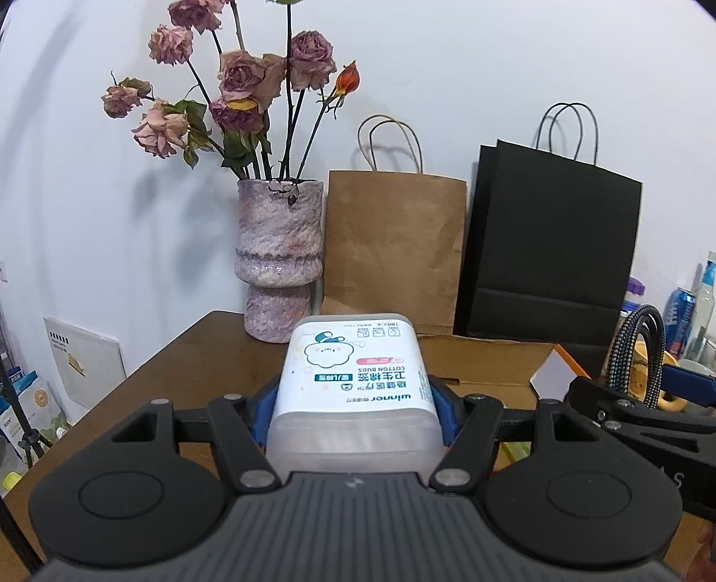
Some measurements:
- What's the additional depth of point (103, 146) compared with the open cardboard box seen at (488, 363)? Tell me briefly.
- About 0.122 m further away.
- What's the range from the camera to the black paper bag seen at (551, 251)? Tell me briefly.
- 0.400 m.
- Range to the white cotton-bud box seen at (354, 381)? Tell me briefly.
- Somewhere near 0.121 m.
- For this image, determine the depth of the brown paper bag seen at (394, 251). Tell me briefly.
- Maybe 0.479 m.
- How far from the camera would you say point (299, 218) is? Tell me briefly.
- Close to 0.438 m.
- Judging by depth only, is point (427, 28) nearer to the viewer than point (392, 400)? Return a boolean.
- False
